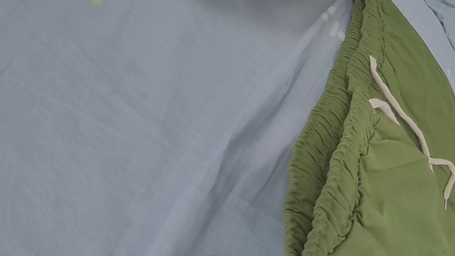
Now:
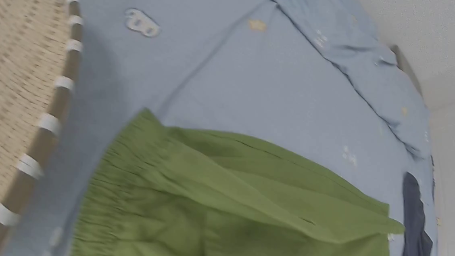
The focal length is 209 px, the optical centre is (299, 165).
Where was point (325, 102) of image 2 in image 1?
[433, 34]
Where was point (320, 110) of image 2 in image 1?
[432, 38]
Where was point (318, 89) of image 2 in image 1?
[428, 24]
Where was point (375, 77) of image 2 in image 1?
out of view
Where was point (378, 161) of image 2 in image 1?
out of view
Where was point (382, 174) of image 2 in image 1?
out of view
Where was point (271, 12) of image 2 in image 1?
out of view
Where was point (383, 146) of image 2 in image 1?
out of view
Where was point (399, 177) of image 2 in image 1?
out of view
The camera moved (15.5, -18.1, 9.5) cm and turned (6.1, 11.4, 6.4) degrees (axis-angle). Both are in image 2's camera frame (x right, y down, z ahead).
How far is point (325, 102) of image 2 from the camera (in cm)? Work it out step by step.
Same point in image 1: (433, 34)
Lens distortion: too large to triangulate
Estimated depth: about 40.5 cm
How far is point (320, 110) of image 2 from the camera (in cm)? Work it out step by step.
Same point in image 1: (432, 38)
Lens distortion: too large to triangulate
Estimated depth: about 38.7 cm
